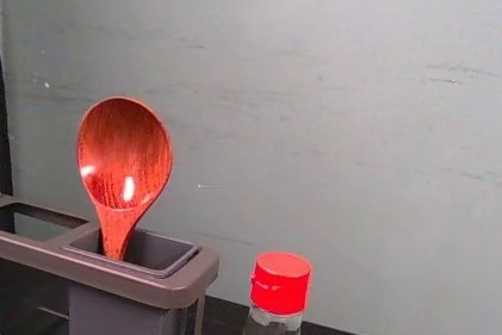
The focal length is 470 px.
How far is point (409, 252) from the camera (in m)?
0.754
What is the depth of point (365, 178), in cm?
74.4
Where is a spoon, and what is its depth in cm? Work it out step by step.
Pixel: (124, 143)
Edge pixels: (125, 98), (125, 254)
Apparent size = 254 - 98 = 156 px
Physical size ≈ 9.2 cm
Depth = focal length · physical size / apparent size = 470 · 9.2 / 156 = 27.7 cm
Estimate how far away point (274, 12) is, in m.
0.718
